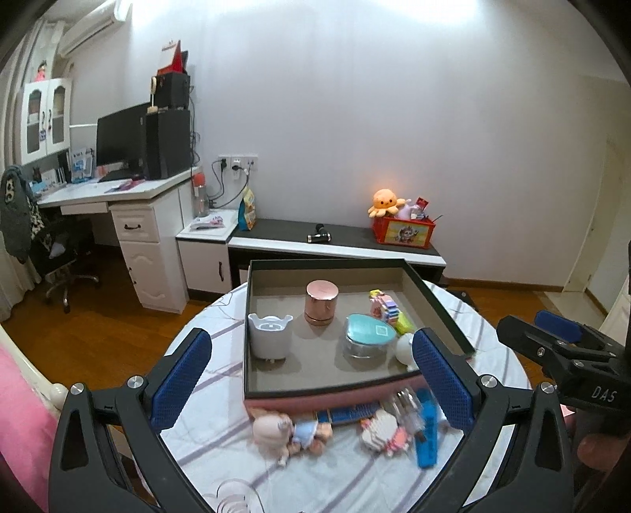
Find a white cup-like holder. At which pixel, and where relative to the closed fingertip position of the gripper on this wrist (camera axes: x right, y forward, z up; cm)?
(270, 335), offset (-4.5, 14.0, -5.3)

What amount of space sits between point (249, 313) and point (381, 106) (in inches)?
52.78

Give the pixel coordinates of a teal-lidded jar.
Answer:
(369, 341)

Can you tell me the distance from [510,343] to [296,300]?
0.325m

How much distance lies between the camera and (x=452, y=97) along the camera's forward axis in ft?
3.435

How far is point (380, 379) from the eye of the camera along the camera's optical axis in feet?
0.714

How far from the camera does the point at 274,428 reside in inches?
7.25

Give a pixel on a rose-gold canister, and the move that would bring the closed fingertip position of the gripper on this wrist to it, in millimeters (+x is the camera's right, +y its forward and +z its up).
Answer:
[321, 302], offset (16, 197, -24)

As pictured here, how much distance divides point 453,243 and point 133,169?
224.7 centimetres

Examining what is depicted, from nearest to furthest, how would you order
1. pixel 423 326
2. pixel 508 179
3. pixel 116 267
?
pixel 423 326
pixel 508 179
pixel 116 267

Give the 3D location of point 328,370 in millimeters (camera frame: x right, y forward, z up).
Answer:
(24, 283, -140)

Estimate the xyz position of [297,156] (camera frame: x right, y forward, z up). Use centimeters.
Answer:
(-7.2, 130.8, 59.0)

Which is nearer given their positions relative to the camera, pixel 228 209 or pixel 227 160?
pixel 227 160

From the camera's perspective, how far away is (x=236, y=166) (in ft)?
4.335

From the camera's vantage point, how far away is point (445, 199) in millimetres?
1390

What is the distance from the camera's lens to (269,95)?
1.124m

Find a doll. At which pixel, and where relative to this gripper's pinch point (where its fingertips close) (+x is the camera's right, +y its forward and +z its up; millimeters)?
(288, 430), offset (-20, 55, -124)

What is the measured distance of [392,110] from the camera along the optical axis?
3.750 feet

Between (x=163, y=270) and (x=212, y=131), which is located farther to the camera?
(x=212, y=131)

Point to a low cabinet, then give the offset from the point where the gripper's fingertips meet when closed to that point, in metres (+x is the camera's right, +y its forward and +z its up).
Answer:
[335,246], offset (0.130, 1.111, 0.100)

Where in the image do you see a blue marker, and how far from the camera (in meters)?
(428, 430), 0.199 meters

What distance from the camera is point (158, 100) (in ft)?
2.830

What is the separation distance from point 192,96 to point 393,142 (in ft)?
4.067
